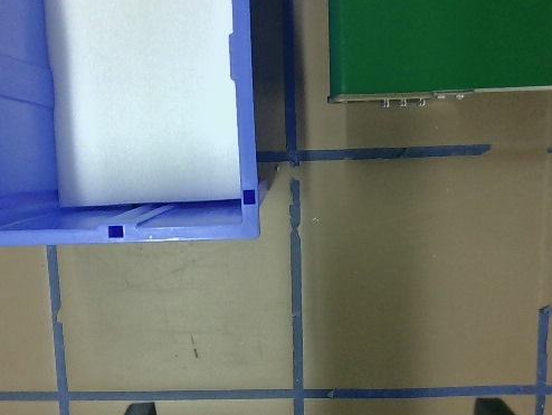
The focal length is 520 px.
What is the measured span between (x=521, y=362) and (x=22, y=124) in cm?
49.8

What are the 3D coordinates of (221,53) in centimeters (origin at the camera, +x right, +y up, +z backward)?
(-4.6, 13.2, -44.8)

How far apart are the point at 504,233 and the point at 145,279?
1.138ft

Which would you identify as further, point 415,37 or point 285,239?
point 285,239

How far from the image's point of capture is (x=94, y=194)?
1.517 feet

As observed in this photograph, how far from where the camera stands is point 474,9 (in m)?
0.404

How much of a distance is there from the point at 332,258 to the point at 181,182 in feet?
0.524

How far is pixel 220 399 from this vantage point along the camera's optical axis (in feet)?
1.693

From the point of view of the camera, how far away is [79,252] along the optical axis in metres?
0.506

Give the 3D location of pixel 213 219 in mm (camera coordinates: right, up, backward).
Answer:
(-47, -9, -390)

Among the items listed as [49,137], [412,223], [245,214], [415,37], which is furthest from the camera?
[412,223]

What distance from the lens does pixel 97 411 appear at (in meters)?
0.523

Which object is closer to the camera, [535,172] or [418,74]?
[418,74]

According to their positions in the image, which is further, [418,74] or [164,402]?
[164,402]

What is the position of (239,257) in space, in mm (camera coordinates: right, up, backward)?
(-35, -49, -500)

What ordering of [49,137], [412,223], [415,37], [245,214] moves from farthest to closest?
[412,223], [49,137], [415,37], [245,214]

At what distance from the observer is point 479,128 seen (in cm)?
47.8

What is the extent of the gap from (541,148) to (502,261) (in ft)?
0.360

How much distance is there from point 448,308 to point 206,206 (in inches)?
9.90

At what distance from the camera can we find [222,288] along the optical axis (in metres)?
0.504

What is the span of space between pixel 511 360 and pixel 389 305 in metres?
0.130

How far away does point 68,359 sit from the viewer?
20.42 inches

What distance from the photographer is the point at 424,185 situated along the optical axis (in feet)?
1.594
